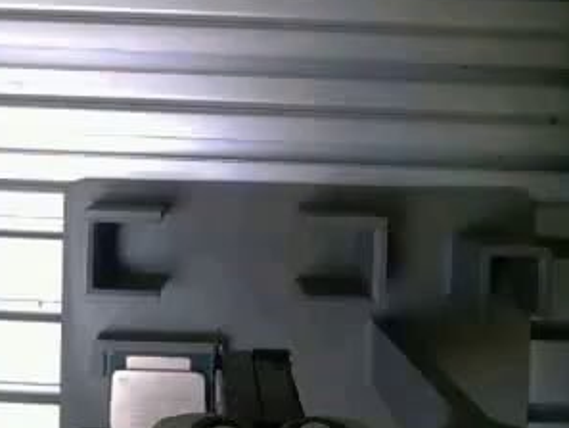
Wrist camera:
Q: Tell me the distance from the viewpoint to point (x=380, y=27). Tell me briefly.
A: 0.354 meters, roughly.
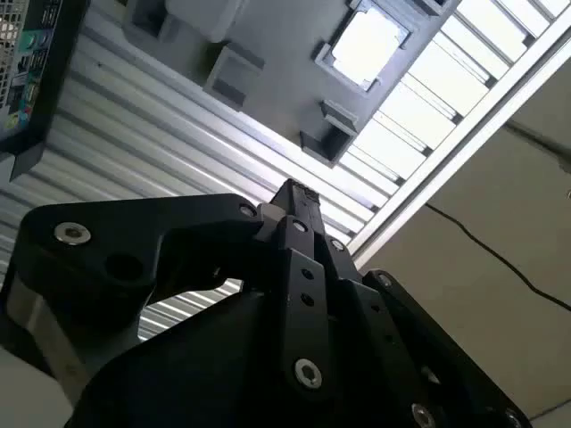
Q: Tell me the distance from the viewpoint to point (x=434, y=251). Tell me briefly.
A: 1.316 meters, roughly.
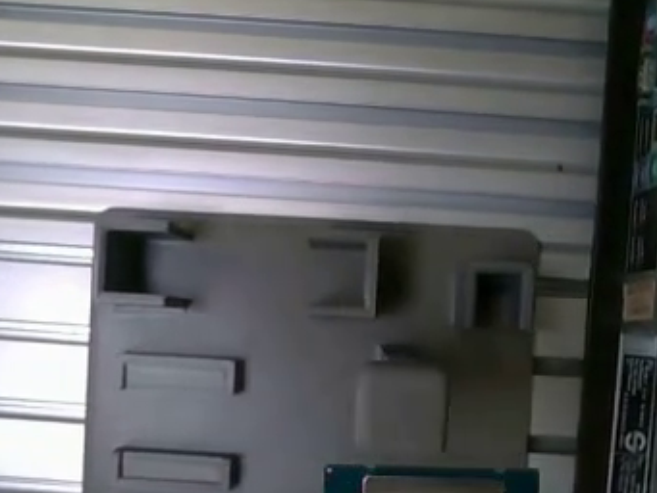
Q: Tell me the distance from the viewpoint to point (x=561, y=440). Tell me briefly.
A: 0.367 meters, roughly.
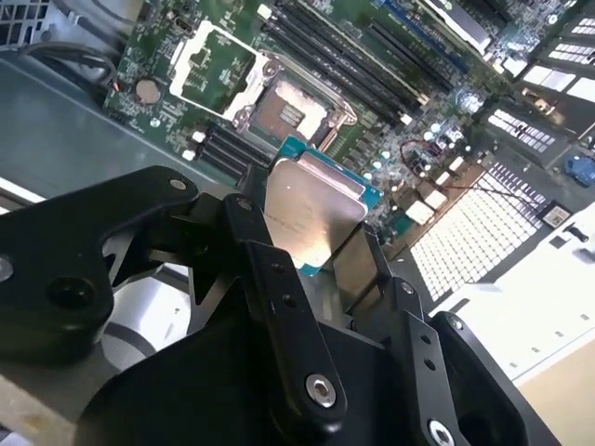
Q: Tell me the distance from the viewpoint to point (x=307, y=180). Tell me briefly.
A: 0.138 meters, roughly.
